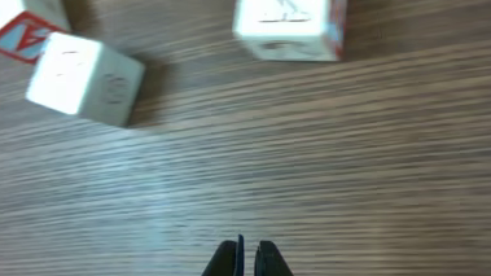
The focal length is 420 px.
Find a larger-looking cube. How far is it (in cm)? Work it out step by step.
Location: (292, 8)
Edges: (236, 6), (345, 6)
Size in pixels = 345 − 236 = 109 px
True size ≈ 3.9 cm
Distance from the camera = focal length × true size ÷ size in pixels = 420 × 3.9 ÷ 109 = 15.0 cm
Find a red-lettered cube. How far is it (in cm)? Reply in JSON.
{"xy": [14, 5], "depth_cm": 19.0}
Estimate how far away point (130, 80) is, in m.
0.184
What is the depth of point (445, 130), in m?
0.141
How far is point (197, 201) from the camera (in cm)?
16.8
